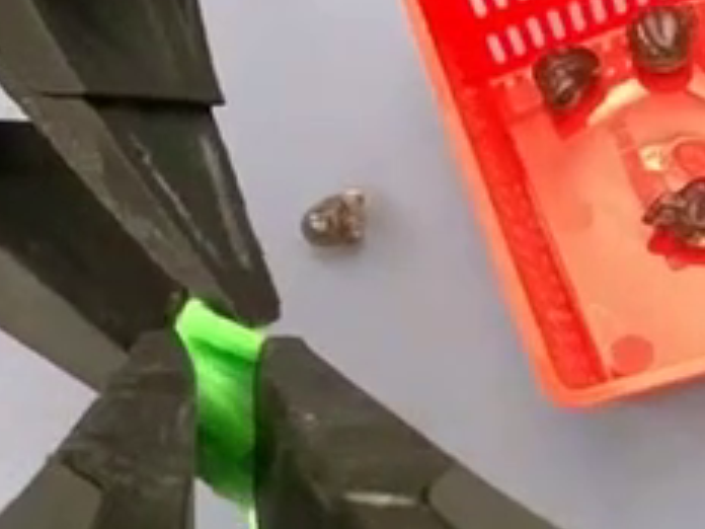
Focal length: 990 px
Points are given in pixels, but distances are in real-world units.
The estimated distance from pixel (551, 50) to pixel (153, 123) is 25.7 cm.
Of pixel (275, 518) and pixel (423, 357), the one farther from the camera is pixel (423, 357).
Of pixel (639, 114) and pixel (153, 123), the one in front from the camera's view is pixel (153, 123).
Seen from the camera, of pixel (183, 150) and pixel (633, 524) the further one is pixel (633, 524).
